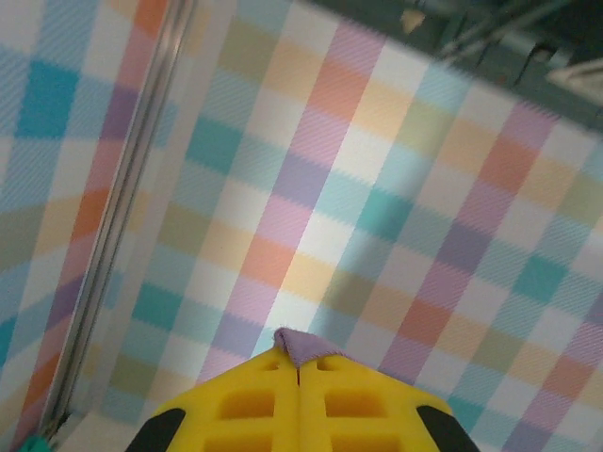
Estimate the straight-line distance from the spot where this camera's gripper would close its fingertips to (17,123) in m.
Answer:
0.439

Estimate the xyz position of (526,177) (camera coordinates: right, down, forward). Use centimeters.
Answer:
(43.6, -9.4, 69.5)

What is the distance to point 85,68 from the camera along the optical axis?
0.459m

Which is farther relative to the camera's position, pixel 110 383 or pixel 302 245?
pixel 110 383

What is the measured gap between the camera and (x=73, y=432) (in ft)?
2.446

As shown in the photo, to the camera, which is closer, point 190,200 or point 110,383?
point 190,200

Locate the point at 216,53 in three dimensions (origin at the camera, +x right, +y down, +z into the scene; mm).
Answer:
(-140, -306, 646)

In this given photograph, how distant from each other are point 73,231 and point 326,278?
454 mm

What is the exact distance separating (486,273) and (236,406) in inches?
30.53

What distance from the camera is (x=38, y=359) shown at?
25.13 inches

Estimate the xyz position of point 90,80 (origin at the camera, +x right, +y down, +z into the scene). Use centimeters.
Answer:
(-26.8, -19.2, 47.9)

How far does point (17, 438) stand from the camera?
26.91 inches

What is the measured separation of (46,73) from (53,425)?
0.729 metres

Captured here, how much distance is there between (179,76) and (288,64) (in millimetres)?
196

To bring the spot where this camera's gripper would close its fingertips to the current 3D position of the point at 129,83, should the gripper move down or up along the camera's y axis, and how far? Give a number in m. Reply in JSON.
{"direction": "up", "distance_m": 0.263}

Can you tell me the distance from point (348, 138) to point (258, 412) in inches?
25.49

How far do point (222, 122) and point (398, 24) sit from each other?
344.1cm

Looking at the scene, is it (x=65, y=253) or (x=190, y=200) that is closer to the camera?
(x=65, y=253)

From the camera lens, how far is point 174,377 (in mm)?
788

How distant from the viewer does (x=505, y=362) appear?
2.566 feet

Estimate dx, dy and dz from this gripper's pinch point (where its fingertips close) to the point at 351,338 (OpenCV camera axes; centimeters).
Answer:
(11.5, 19.7, 67.6)

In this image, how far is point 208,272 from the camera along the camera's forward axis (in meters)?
0.737

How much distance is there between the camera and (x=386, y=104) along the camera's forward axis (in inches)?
26.27

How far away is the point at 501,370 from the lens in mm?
786

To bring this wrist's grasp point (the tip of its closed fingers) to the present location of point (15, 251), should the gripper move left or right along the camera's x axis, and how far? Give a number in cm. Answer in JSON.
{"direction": "left", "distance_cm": 35.4}

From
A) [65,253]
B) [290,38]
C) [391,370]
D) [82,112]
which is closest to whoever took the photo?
[82,112]

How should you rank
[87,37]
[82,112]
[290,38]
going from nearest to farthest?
[87,37] < [82,112] < [290,38]
